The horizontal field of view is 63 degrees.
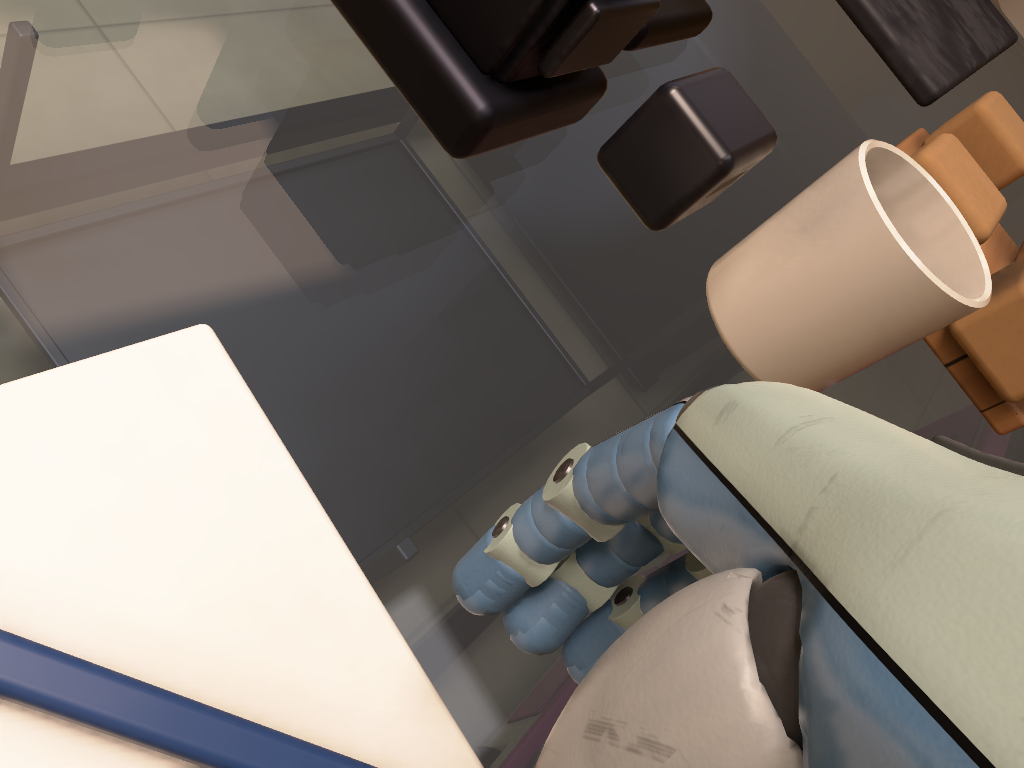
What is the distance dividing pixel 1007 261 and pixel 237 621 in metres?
0.63

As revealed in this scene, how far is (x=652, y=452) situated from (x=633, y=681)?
0.05 metres

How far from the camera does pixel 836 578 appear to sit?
69 millimetres

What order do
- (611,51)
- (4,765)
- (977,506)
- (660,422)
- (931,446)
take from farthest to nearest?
1. (611,51)
2. (4,765)
3. (660,422)
4. (931,446)
5. (977,506)

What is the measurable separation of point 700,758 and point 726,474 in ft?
0.11

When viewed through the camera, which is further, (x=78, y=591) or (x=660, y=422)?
(x=78, y=591)

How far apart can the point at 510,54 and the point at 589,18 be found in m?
0.03

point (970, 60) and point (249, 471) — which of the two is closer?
point (249, 471)

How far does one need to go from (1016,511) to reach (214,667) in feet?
0.56

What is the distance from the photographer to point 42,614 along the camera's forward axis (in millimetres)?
173

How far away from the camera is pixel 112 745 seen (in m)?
0.17

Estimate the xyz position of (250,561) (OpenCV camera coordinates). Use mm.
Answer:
(-63, 43, 203)

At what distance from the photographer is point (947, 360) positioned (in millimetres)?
511

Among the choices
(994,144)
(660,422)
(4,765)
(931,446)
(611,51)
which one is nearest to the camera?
(931,446)

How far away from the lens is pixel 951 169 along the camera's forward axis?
0.47m

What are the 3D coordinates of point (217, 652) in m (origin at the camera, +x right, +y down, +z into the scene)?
(-0.066, 0.061, 0.189)

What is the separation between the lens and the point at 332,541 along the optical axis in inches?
8.57

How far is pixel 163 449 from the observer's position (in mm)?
203

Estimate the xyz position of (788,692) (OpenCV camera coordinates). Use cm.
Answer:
(2.3, 2.6, 7.0)

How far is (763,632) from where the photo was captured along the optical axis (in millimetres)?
74

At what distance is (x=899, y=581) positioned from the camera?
63 millimetres

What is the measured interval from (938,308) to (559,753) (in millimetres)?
305

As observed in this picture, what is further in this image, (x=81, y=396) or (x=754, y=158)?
(x=754, y=158)
